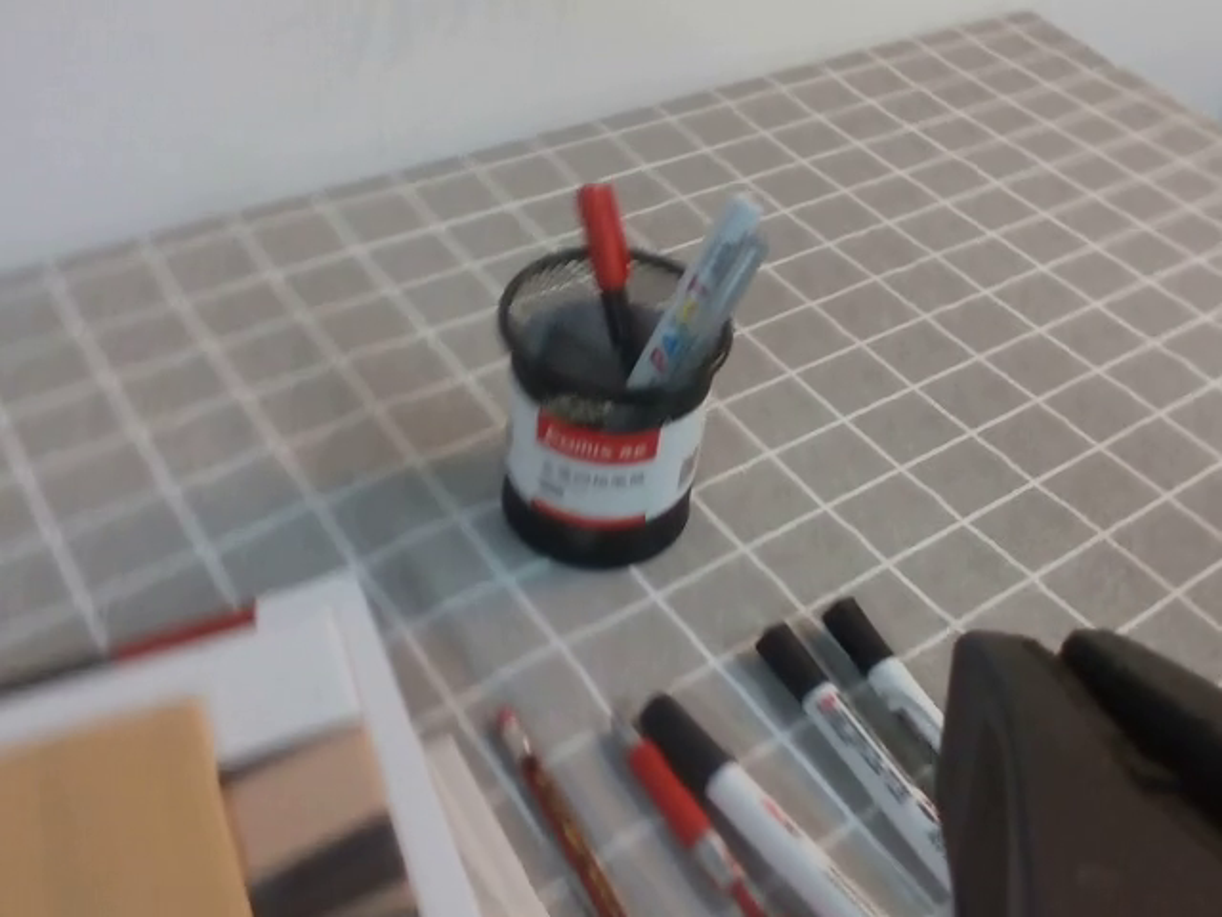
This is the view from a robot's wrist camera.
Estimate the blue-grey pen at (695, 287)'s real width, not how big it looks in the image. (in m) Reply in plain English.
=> The width across the blue-grey pen at (695, 287) works out to 0.023 meters.
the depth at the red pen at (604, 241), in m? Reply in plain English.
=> The photo places the red pen at (604, 241) at a depth of 0.450 meters.
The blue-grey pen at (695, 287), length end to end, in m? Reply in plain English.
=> Taking its longest dimension, the blue-grey pen at (695, 287) measures about 0.076 meters.
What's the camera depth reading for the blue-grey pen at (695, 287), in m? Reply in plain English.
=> The camera's distance to the blue-grey pen at (695, 287) comes out to 0.435 meters.
